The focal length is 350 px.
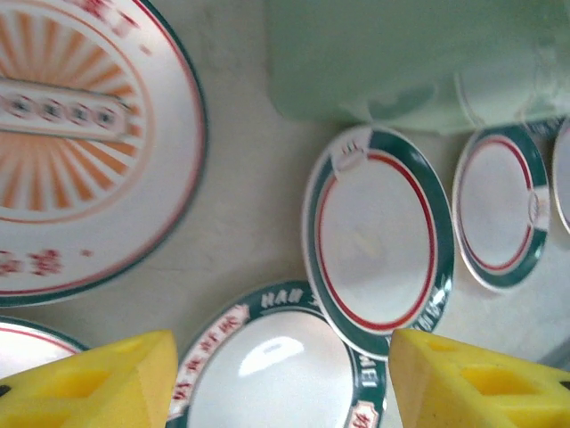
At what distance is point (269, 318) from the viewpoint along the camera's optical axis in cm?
24.1

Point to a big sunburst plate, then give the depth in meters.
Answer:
(79,152), 0.188 meters

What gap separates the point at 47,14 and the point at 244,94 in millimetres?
115

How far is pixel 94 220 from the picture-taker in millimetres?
193

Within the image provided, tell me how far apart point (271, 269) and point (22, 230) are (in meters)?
0.147

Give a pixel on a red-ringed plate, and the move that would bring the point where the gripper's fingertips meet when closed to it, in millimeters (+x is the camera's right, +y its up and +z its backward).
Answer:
(378,237), offset (83, 16, -204)

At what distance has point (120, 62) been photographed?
0.198 meters

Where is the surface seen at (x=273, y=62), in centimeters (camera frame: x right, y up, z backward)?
(-0.4, 10.8, -24.7)

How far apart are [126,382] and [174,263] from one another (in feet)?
0.509

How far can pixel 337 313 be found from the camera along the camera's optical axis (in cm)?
24.4

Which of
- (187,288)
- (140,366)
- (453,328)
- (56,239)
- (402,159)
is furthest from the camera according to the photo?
(453,328)

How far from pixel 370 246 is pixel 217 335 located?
14.5 cm

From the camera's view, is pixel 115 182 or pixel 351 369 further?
pixel 351 369

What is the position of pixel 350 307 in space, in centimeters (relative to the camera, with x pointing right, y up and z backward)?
(5.4, -7.0, -26.6)

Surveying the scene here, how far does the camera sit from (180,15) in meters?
0.217

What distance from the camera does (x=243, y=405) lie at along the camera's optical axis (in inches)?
9.18

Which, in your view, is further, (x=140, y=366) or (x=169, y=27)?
(x=169, y=27)

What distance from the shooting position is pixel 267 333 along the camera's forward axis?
242mm

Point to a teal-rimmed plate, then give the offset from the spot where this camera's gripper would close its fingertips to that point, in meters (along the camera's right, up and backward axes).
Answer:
(276, 366), offset (-0.003, -0.071, -0.152)

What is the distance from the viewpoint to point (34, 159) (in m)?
0.178
